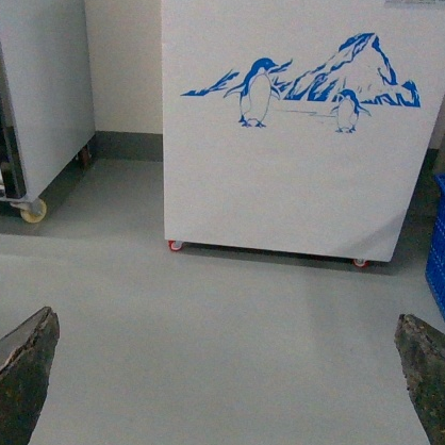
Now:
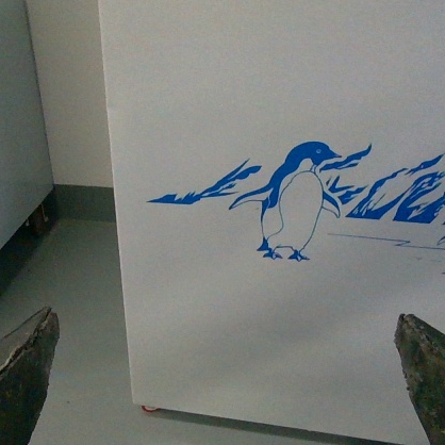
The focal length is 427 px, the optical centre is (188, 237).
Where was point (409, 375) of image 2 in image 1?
on the gripper
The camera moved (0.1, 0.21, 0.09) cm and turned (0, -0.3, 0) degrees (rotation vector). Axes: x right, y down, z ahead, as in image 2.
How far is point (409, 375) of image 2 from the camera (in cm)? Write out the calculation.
In image 1: it moves with the camera, so can't triangulate
Depth ~ 9.4 cm
